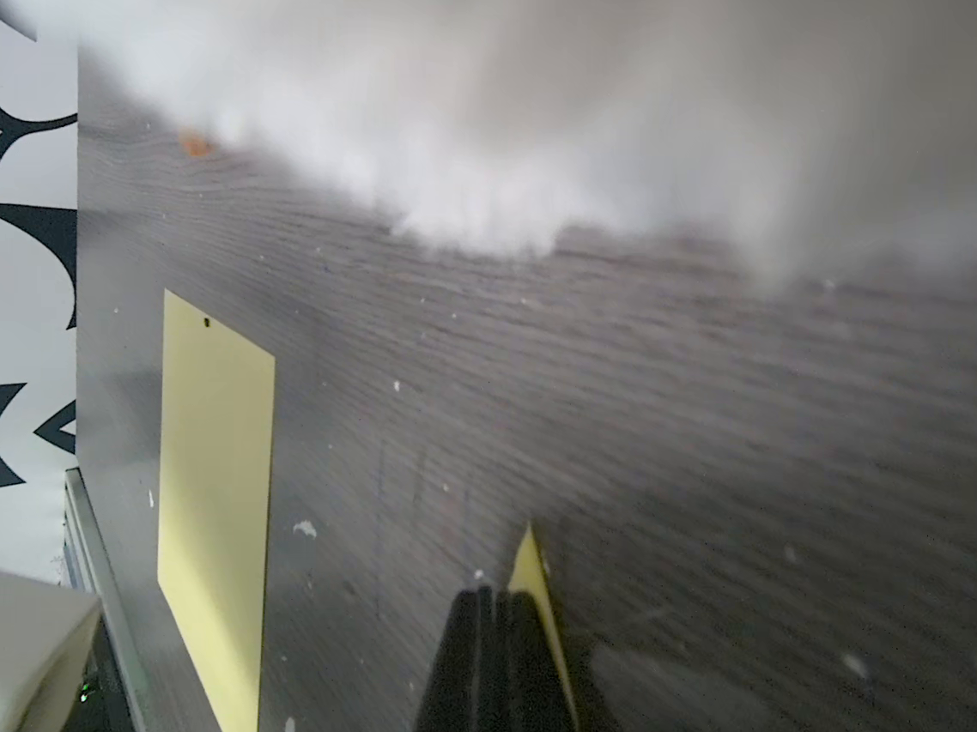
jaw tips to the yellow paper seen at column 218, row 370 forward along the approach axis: 4.9 in
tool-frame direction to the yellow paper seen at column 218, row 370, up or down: down
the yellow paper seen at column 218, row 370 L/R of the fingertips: left
